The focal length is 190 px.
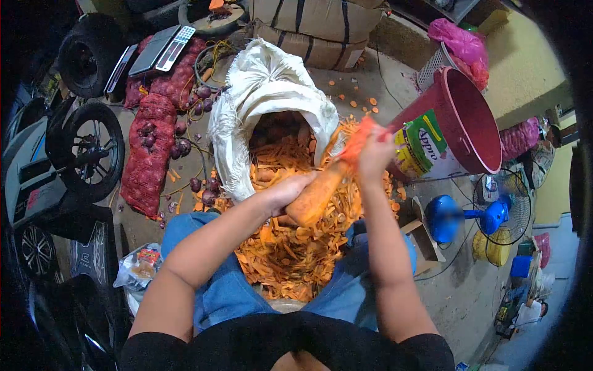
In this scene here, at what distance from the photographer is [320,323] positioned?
0.833 feet

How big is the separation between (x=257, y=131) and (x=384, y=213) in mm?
707

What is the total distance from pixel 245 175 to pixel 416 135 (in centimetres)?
67.0

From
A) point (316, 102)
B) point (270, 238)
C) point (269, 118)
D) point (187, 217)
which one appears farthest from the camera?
point (269, 118)

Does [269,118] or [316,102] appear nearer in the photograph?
[316,102]

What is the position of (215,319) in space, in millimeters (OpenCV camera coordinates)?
(-162, 267, 297)

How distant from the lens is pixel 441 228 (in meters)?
0.92

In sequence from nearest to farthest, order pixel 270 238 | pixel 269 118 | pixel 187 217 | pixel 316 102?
pixel 187 217, pixel 316 102, pixel 270 238, pixel 269 118

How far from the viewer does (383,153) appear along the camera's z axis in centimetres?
29.9

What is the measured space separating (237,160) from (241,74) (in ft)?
0.97

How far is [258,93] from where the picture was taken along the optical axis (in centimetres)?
51.7

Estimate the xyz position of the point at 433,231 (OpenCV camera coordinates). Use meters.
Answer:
(0.855, 0.258, 0.918)

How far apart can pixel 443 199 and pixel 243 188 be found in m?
1.18

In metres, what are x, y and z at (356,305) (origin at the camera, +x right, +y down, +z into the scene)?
(0.134, 0.252, 0.342)

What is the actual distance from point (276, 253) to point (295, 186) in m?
0.38

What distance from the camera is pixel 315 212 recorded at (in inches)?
11.77

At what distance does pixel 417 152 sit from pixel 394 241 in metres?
0.55

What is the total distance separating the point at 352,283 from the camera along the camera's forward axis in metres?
0.37

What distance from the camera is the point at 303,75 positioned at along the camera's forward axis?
0.53 metres

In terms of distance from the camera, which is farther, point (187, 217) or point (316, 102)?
point (316, 102)

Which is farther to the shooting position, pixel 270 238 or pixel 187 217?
pixel 270 238

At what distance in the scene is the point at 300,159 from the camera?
68.4cm

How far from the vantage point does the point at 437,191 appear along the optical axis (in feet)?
3.09
